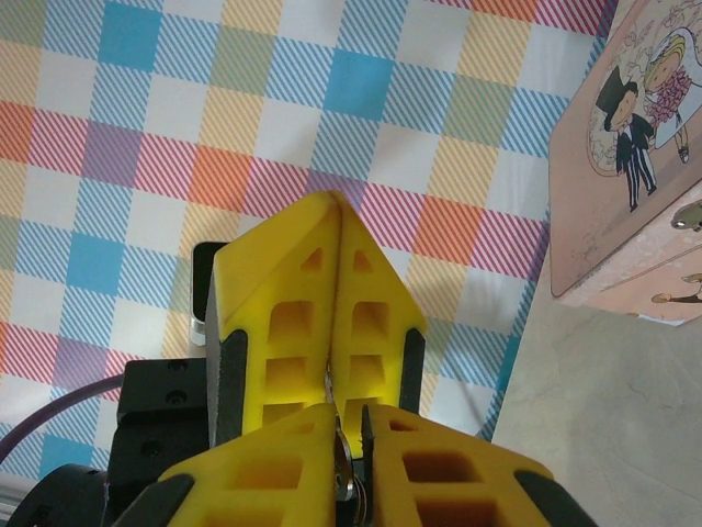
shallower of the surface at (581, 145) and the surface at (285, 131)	The surface at (581, 145)
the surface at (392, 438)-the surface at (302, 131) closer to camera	The surface at (392, 438)
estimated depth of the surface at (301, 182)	64 cm
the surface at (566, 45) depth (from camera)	59 cm
